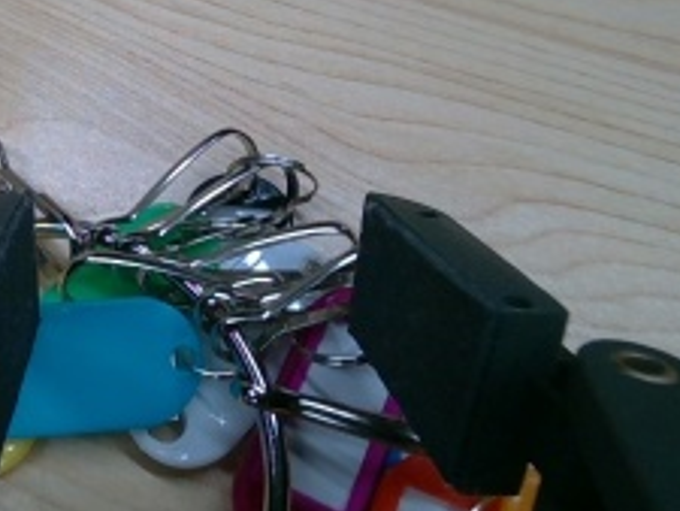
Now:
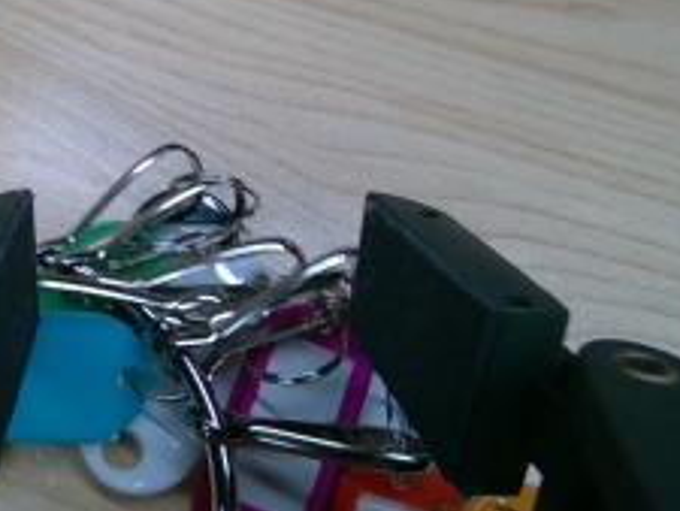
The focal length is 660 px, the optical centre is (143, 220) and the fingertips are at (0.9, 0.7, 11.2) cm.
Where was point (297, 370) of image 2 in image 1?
[347, 352]
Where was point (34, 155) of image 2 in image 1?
[81, 120]
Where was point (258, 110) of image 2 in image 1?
[297, 79]
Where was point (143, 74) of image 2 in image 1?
[184, 44]
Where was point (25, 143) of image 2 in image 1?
[72, 109]
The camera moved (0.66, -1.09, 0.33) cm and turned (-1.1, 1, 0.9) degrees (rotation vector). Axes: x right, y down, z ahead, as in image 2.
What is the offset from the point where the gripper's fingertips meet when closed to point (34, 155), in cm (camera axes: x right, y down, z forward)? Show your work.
Match in image 1: (81, 120)
Lens distortion: small
Without the rotation = (81, 120) rotated by (1.1, -1, -0.9) degrees = (67, 108)
Shift in y = 108 - 155 = -47 px
Pixels from centre = 108 - 220 = -112 px
Depth = (focal length * move down - pixels from centre * move ahead) / shift = (660 * (-1.09) - (-112) * 0.33) / (-47) = (-719.4 - (-36.96)) / (-47) = -682.44 / (-47) = 14.5 cm
Right of the camera = (x - centre x) * depth / focal length = (34 - 143) * 14.5 / 660 = -2.4 cm
Down from the camera = (y - centre y) * depth / focal length = (155 - 220) * 14.5 / 660 = -1.4 cm
From the fingertips = (right, down, depth) - fingertips = (-2.4, -1.4, 14.5) - (0.9, 0.7, 11.2) = (-3.3, -2.1, 3.3) cm
Between the fingers? no
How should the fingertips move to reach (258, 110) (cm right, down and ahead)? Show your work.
Match in image 1: (297, 79)
Lens distortion: small
Without the rotation = (297, 79) rotated by (1.1, -1, -0.9) degrees = (283, 64)
Shift in y = 64 - 110 = -46 px
Pixels from centre = 64 - 220 = -156 px
Depth = (focal length * move down - pixels from centre * move ahead) / shift = (660 * (-1.09) - (-156) * 0.33) / (-46) = (-719.4 - (-51.48)) / (-46) = -667.92 / (-46) = 14.5 cm
Right of the camera = (x - centre x) * depth / focal length = (258 - 143) * 14.5 / 660 = 2.5 cm
Down from the camera = (y - centre y) * depth / focal length = (110 - 220) * 14.5 / 660 = -2.4 cm
From the fingertips = (right, down, depth) - fingertips = (2.5, -2.4, 14.5) - (0.9, 0.7, 11.2) = (1.6, -3.1, 3.3) cm
Between the fingers? no
